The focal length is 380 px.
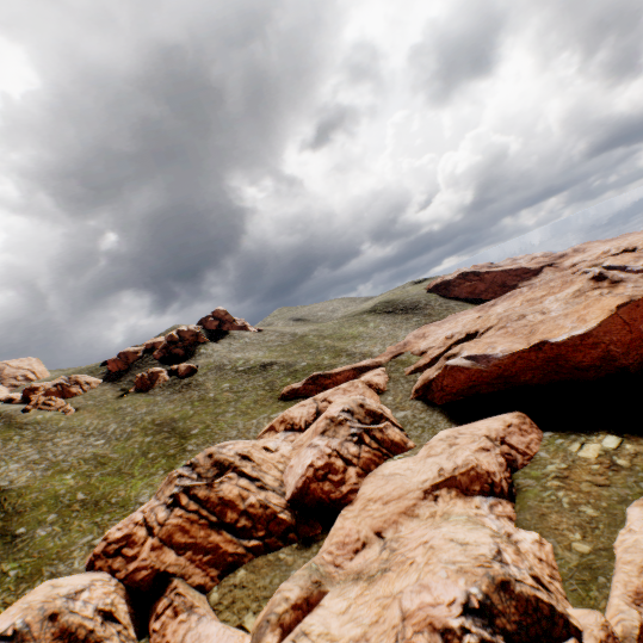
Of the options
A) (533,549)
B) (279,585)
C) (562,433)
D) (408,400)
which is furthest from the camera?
(408,400)

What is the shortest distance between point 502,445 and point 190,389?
180 feet

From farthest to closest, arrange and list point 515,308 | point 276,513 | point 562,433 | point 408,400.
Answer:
1. point 515,308
2. point 408,400
3. point 562,433
4. point 276,513

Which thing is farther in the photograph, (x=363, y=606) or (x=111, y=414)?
(x=111, y=414)

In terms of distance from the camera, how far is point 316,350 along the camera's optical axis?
7793cm

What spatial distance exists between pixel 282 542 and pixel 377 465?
11395 millimetres

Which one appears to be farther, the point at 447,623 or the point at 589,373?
the point at 589,373

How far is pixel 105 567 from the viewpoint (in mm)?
31655

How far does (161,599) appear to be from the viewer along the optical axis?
29.2m

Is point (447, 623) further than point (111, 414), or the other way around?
point (111, 414)

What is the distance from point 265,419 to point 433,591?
39326mm

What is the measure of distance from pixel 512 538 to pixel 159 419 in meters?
53.9

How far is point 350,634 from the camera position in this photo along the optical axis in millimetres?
21527

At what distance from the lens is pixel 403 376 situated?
5837 cm

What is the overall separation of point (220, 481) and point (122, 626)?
11.9m

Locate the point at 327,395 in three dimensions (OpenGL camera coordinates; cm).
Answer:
(99, -1083, -5424)

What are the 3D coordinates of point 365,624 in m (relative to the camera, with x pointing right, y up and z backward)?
(2.62, -17.82, -21.47)

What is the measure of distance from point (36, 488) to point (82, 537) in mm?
13433

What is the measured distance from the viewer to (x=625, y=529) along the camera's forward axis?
2528 centimetres

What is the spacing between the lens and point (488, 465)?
32.1 meters

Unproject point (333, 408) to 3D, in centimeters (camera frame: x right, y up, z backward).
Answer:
(152, -1052, -4479)

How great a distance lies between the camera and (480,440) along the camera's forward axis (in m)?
34.9

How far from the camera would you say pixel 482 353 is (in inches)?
1815
